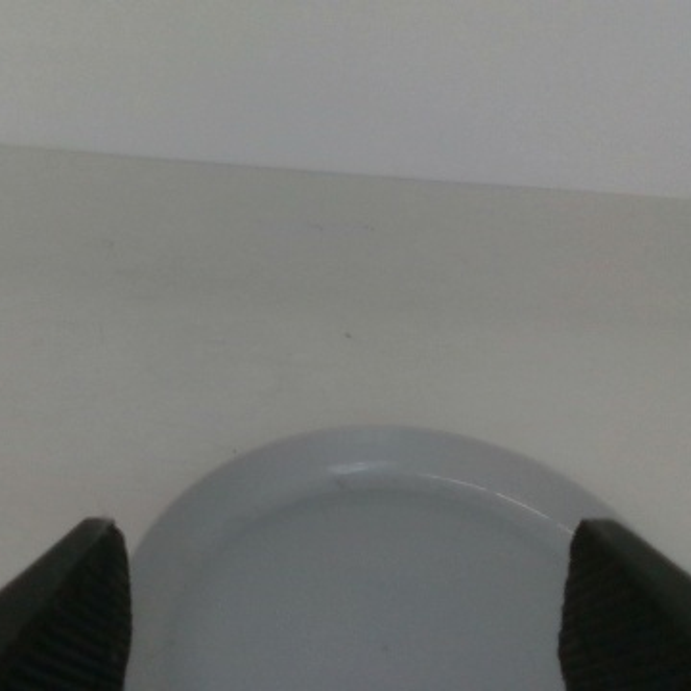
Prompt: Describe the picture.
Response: A round grey plate sits on a pale surface in dim light, with two dark gripper fingers at the lower corners.

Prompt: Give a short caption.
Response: Grey plate between dark gripper fingers

Prompt: How far forward along the tool axis does the light grey bowl near (363,557) sit relative to the gripper's fingertips?
Response: 16.5 centimetres in the pointing direction.

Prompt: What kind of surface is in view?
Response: A plain, off-white flat surface

Prompt: left shift needed to align gripper with the light grey bowl near (363,557)?
Response: No.

